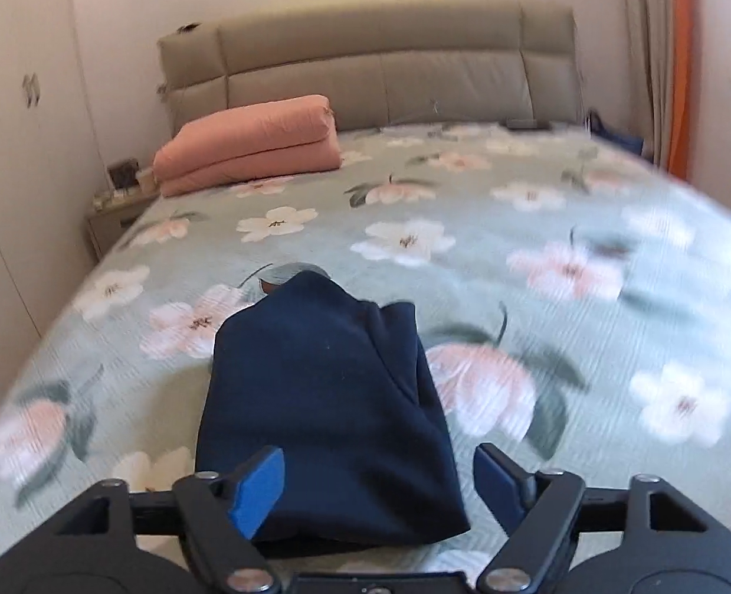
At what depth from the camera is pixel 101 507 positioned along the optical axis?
0.238ft

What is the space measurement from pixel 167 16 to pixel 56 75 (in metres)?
0.59

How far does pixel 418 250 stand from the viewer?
797 millimetres

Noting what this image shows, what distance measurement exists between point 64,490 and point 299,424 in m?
0.31

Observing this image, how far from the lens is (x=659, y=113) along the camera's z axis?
68.16 inches

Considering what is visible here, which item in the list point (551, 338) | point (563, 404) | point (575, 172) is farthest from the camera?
point (575, 172)

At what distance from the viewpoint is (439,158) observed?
4.507 feet

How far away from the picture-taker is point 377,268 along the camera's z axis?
75.1cm

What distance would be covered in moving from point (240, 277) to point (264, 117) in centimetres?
79.4

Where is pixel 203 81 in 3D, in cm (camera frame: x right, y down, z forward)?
(-70.8, -96.2, 168.1)

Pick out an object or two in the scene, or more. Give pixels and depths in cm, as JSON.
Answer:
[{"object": "navy blue garment", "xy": [327, 406], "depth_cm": 39.6}, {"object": "folded pink quilt", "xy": [253, 140], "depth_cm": 131.4}, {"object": "bedside table", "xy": [117, 217], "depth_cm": 181.3}, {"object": "padded headboard", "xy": [377, 64], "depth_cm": 171.1}, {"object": "bed", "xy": [583, 217], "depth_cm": 90.3}]

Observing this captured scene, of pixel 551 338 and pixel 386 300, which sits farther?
pixel 386 300

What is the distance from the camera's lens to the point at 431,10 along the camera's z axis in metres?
1.63

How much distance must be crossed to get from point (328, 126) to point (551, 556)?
139.4 cm

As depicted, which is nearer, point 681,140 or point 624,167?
point 624,167

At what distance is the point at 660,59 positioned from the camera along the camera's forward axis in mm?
1585

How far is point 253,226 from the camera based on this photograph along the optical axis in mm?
996

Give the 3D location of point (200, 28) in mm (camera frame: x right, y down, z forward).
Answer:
(-718, -1184, 1562)
